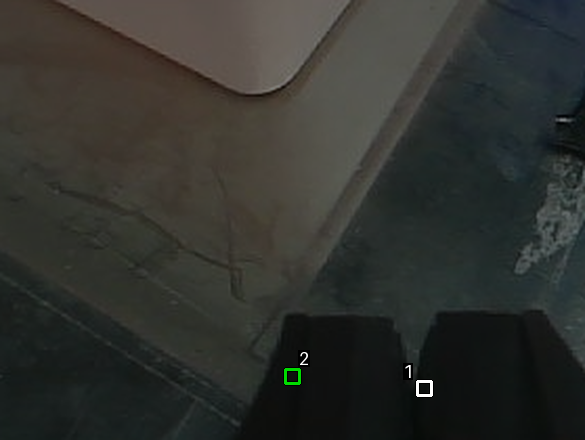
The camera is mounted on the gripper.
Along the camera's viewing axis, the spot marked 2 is ninety-seven millimetres out.
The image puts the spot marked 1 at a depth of ninety-six millimetres.
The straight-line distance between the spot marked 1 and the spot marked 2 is twelve millimetres.
